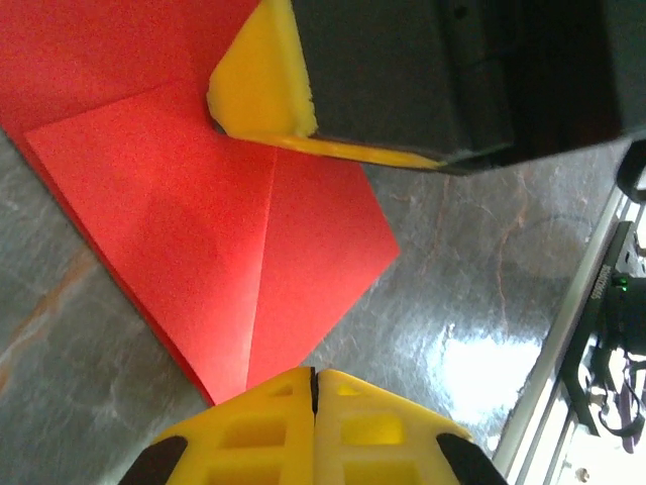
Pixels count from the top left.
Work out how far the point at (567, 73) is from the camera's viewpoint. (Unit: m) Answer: Somewhere near 0.072 m.
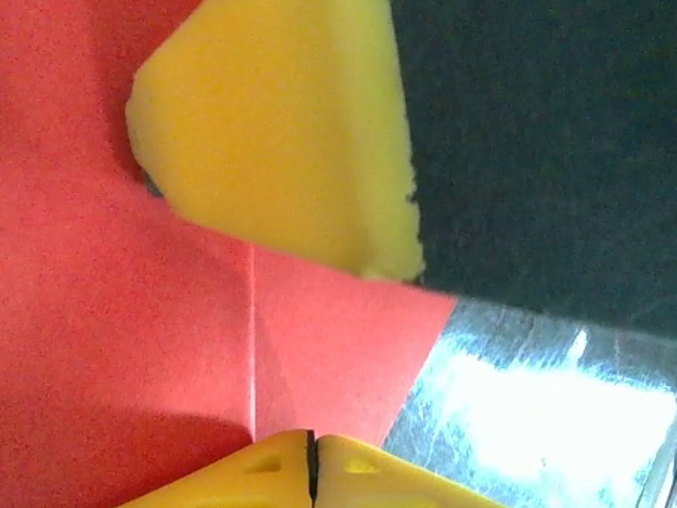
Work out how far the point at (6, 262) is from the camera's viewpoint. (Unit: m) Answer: Somewhere near 0.064 m.
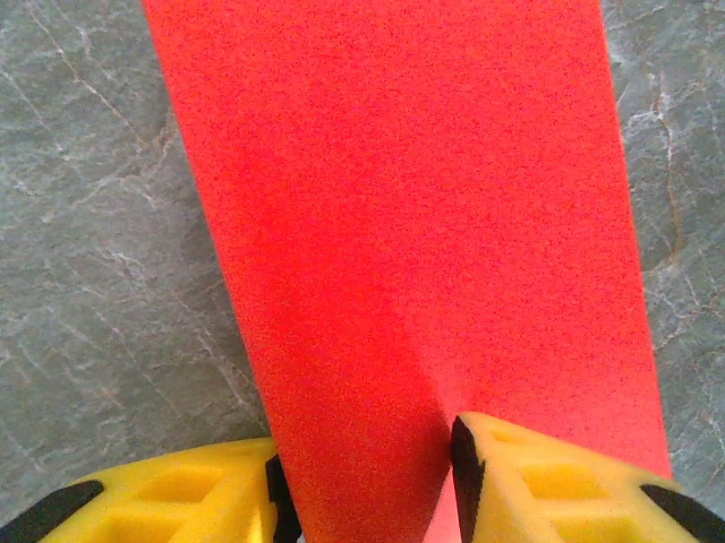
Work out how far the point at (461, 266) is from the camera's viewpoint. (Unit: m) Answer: Somewhere near 0.091 m.
